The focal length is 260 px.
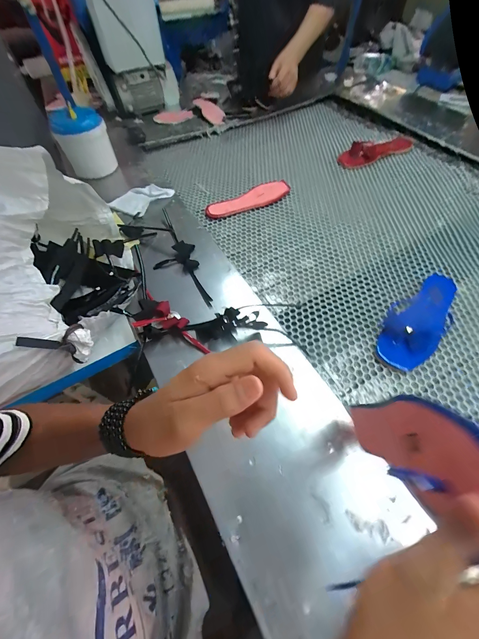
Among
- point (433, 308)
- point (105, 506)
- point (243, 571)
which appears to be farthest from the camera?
point (433, 308)

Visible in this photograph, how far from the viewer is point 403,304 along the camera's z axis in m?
0.549

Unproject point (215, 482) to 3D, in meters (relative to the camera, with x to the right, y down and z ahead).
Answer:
(-0.033, 0.224, 0.360)

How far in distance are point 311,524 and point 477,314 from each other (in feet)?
1.690

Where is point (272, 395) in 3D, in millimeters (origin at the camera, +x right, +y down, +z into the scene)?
(25, 59, 204)

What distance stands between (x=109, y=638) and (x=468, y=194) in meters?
1.115

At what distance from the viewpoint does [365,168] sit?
32.68 inches

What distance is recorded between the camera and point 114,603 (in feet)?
0.842

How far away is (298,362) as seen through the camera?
1.505 ft

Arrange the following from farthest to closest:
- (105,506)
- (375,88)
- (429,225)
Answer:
(375,88) → (429,225) → (105,506)

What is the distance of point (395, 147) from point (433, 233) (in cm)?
41.1

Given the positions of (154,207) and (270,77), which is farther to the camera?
(270,77)

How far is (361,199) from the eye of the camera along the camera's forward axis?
748 millimetres

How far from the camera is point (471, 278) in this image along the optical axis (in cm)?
57.9

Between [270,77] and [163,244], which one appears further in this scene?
[270,77]

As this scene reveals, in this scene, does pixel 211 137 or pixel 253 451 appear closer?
pixel 253 451

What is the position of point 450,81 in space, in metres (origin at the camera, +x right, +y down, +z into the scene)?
(0.883, -0.991, 1.091)

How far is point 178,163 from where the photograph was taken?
3.390ft

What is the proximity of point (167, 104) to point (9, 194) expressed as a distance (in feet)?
3.613

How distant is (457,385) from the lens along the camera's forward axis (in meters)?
0.452

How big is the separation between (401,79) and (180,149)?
3.634 feet

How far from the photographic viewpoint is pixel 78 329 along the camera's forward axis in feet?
1.279

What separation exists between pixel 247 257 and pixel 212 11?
4.518 feet
